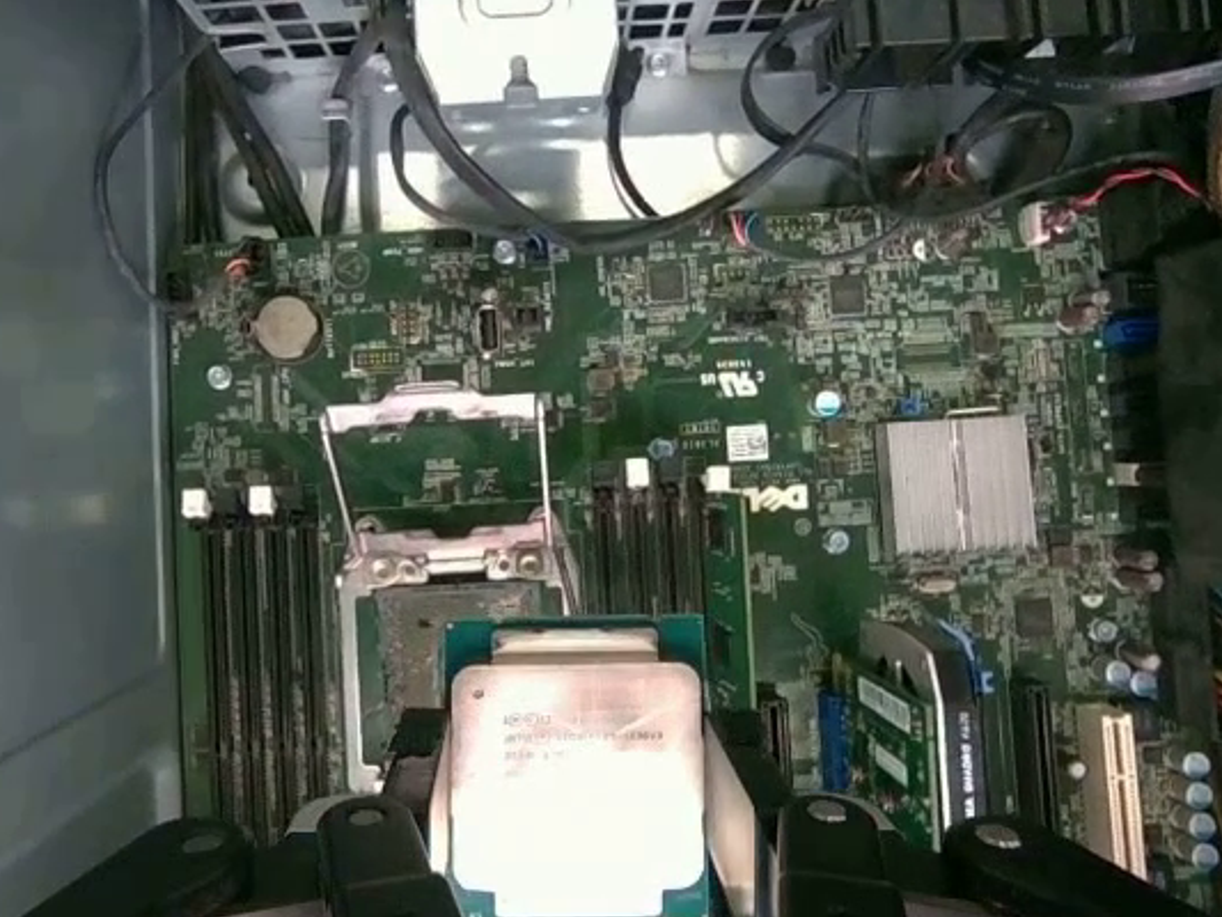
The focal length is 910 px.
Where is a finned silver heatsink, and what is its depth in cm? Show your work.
Location: (954, 475)
Opposite edges: (884, 491), (1030, 480)
Size in pixels = √((1030 - 884)² + (491 - 480)²) = 146 px
Physical size ≈ 4.6 cm
Depth = focal length × physical size / size in pixels = 910 × 4.6 / 146 = 28.7 cm
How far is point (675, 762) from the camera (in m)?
0.15
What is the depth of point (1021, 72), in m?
0.23
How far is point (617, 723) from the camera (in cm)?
14.9
